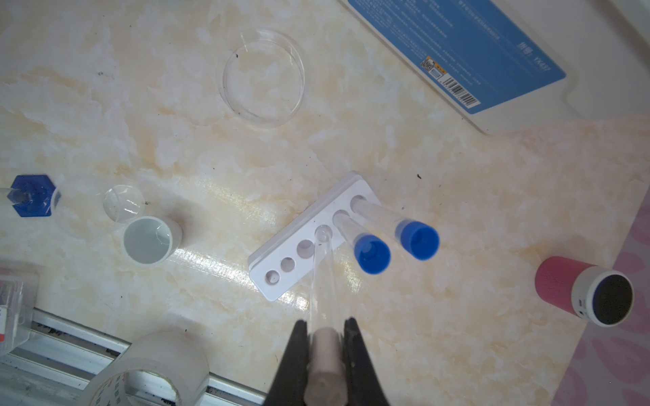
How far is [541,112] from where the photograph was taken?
201 mm

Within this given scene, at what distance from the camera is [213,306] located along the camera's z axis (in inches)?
10.18

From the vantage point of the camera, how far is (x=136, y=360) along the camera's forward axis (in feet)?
0.693

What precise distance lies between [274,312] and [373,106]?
0.255 metres

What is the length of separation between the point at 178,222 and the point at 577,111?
377mm

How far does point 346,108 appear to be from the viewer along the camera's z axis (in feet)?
0.865

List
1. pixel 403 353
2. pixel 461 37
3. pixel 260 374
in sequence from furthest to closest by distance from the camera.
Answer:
pixel 403 353 → pixel 260 374 → pixel 461 37

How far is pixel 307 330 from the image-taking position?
0.087 meters

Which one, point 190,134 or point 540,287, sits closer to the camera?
point 190,134

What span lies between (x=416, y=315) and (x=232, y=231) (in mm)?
246

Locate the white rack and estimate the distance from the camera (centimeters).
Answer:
(281, 272), 21.5 centimeters

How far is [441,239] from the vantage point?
0.287 meters

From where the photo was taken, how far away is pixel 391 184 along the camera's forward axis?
10.84 inches

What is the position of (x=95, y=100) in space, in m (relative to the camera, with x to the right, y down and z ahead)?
(-0.234, -0.099, 0.233)

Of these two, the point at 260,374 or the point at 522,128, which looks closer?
the point at 522,128

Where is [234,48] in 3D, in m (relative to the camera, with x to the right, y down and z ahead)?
(-0.096, -0.157, 0.246)

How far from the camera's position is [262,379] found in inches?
10.63

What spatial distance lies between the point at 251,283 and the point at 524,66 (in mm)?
316
